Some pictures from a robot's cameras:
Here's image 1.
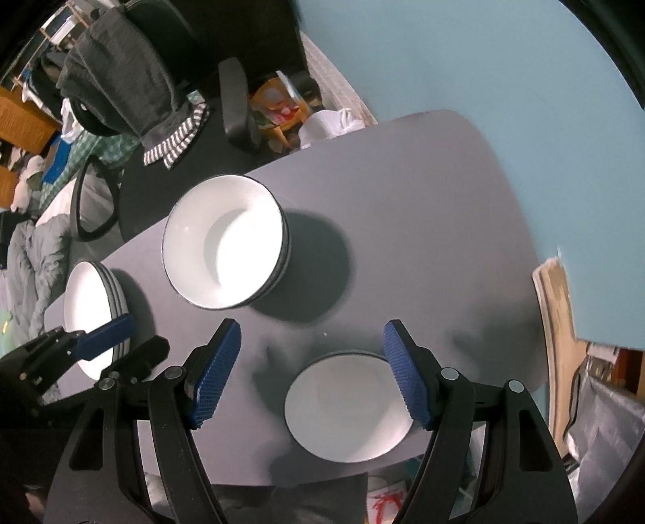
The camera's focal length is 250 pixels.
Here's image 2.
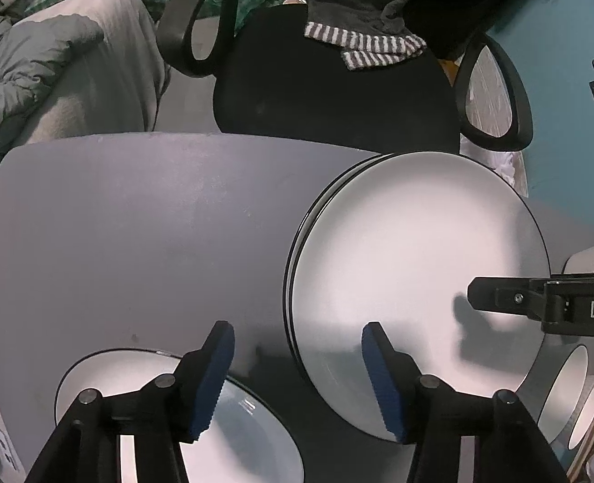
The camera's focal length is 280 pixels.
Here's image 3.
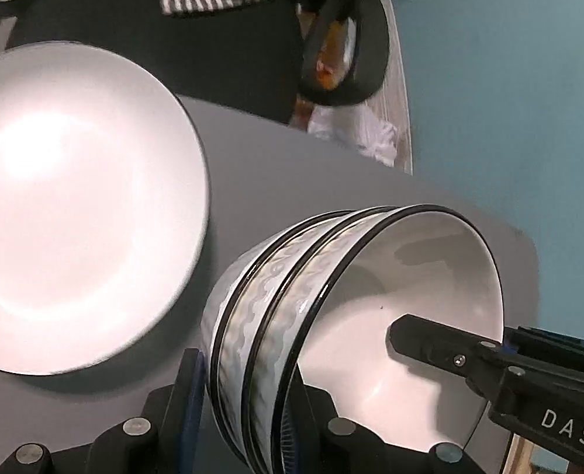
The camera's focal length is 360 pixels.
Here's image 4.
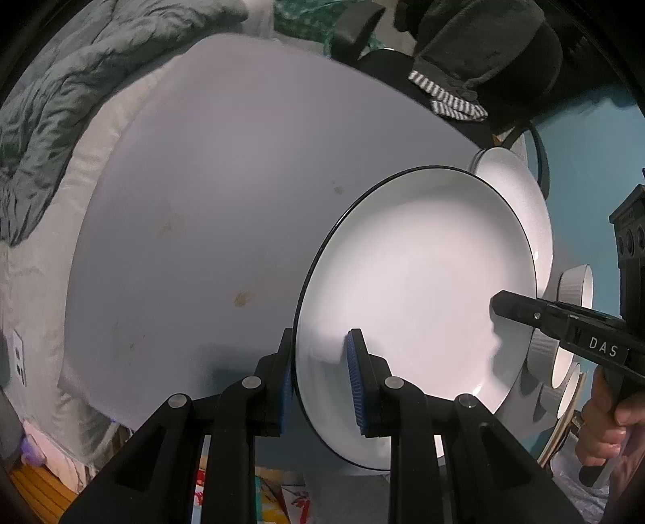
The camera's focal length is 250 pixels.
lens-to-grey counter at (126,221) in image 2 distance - 15.7 cm.
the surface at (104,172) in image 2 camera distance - 15.7 cm.
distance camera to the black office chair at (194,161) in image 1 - 54.5 cm.
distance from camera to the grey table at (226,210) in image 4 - 15.8 cm.
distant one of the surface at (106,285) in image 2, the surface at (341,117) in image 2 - The surface at (341,117) in image 2.
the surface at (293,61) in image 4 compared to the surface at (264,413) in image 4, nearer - The surface at (264,413) in image 4.
